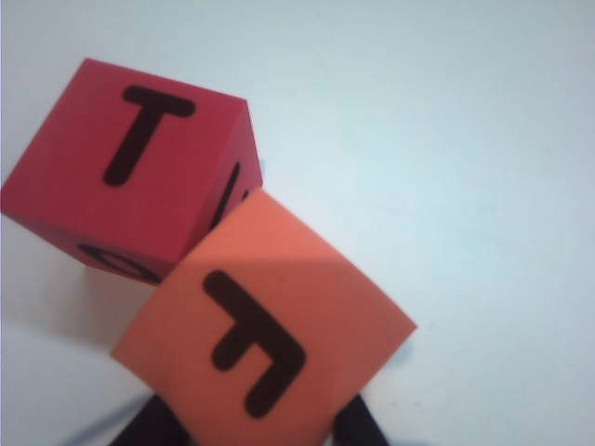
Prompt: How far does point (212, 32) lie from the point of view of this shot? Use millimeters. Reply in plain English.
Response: The camera sees point (212, 32) at a depth of 193 mm.

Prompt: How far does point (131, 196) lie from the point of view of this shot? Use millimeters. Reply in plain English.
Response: The camera sees point (131, 196) at a depth of 106 mm.

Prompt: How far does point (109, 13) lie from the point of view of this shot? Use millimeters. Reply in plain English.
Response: The camera sees point (109, 13) at a depth of 197 mm.

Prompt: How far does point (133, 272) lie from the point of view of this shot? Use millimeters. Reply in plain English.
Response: The camera sees point (133, 272) at a depth of 134 mm.

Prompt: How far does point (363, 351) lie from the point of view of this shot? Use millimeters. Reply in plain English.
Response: The camera sees point (363, 351) at a depth of 93 mm.

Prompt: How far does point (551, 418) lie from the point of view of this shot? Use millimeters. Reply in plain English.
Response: The camera sees point (551, 418) at a depth of 132 mm.

